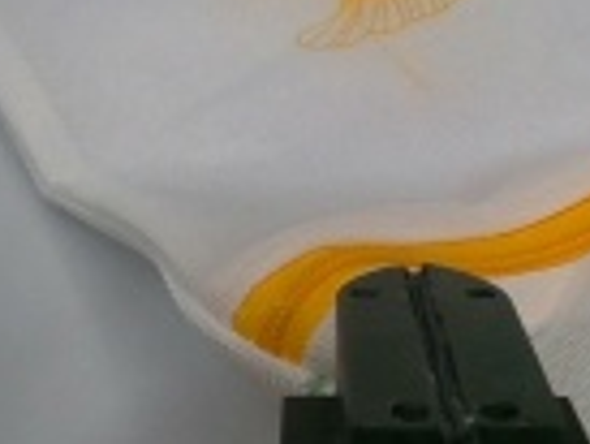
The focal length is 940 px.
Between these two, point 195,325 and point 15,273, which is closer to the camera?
point 195,325

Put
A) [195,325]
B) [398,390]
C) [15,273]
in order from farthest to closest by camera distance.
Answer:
[15,273] > [195,325] > [398,390]

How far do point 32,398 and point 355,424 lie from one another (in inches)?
3.51

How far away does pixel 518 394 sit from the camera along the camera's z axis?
0.082 meters

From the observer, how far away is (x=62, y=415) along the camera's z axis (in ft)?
0.494

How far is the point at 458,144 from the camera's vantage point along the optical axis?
168 mm

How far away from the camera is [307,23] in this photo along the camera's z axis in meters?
0.191

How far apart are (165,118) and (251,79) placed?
18 mm

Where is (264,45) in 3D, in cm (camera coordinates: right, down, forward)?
(-0.6, -3.5, 18.9)

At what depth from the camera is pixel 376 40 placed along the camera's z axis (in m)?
0.186

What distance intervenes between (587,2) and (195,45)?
0.078 m

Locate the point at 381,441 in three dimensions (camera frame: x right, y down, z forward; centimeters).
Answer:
(0.7, 1.9, 7.9)

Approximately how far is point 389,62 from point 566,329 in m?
0.065

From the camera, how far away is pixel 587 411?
136mm

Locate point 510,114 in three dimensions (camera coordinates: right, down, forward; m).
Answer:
(0.039, -0.019, 0.171)

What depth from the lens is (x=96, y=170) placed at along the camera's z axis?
6.95 inches

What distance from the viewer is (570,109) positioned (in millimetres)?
170

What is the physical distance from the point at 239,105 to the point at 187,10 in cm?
3.0

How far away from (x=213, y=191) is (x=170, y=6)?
0.166ft

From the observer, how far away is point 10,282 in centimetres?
16.7

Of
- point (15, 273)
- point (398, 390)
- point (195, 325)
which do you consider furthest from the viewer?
point (15, 273)
